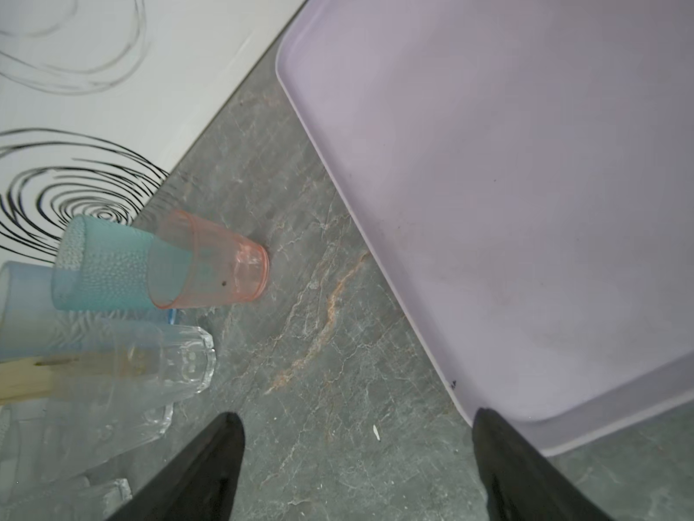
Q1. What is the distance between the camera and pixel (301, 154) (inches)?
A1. I'd estimate 11 inches.

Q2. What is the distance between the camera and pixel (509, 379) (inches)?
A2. I'd estimate 6 inches.

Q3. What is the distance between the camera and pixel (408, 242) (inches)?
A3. I'd estimate 8 inches.

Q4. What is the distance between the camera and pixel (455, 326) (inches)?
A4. I'd estimate 7 inches.

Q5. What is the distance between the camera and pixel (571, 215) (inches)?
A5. I'd estimate 6 inches.

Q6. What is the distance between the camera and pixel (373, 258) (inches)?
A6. I'd estimate 9 inches.

